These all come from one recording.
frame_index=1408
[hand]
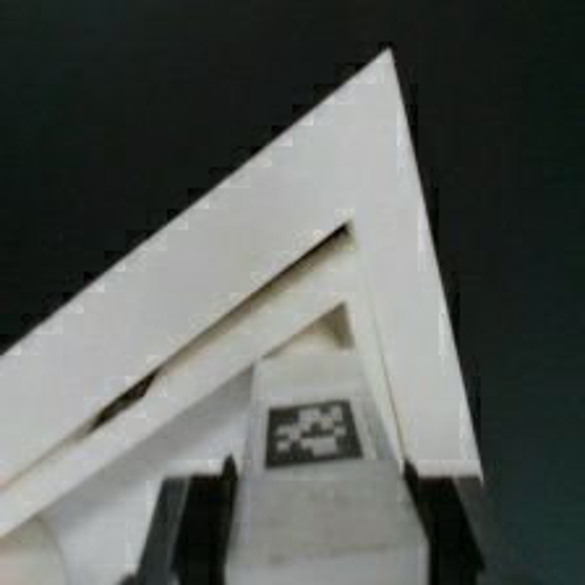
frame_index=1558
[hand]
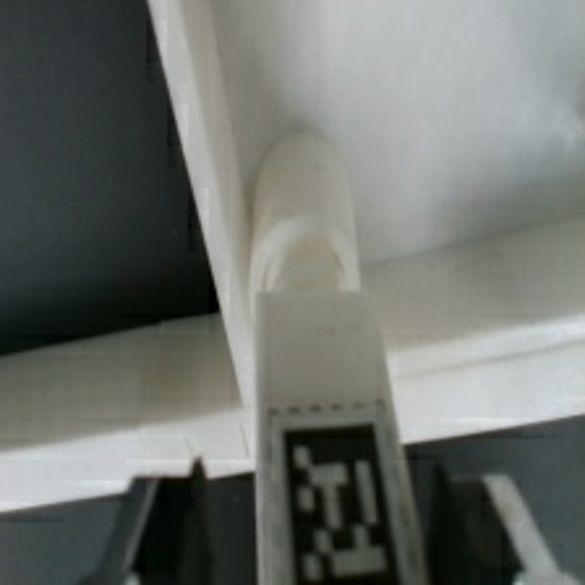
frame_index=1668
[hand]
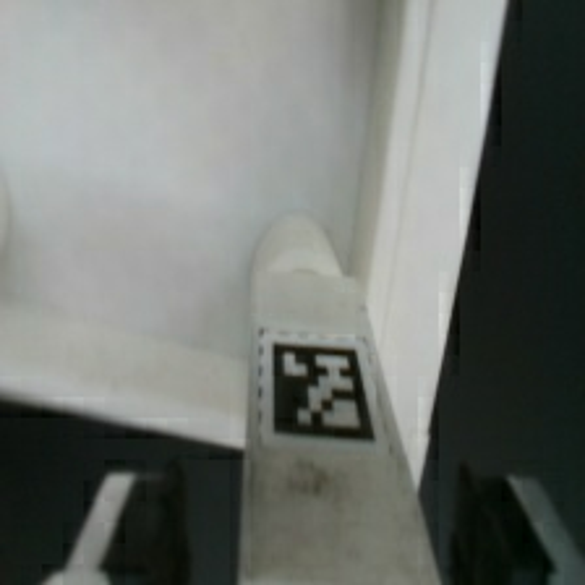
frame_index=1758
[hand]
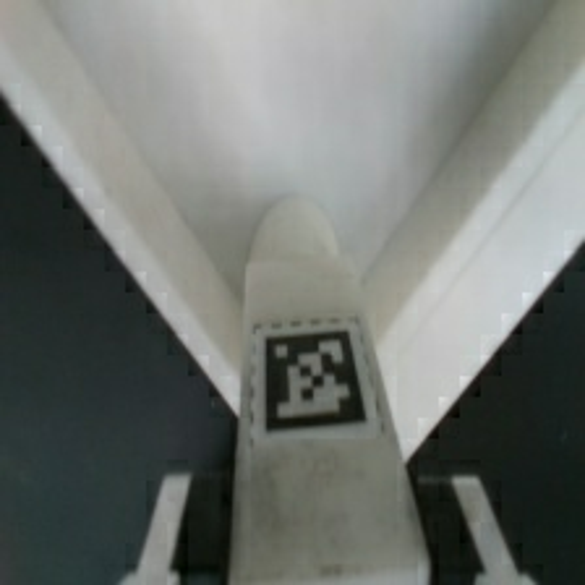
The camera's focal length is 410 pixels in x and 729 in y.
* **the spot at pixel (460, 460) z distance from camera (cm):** 17.6
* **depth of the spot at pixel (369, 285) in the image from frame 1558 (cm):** 14.6
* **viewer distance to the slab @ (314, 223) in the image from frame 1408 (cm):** 11.6
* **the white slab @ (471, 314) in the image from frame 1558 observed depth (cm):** 13.3
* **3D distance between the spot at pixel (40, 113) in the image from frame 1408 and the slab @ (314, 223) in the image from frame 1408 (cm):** 9.6
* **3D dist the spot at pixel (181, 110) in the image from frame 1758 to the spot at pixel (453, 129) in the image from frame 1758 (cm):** 8.9
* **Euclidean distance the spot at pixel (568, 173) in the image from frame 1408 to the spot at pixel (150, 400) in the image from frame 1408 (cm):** 14.4
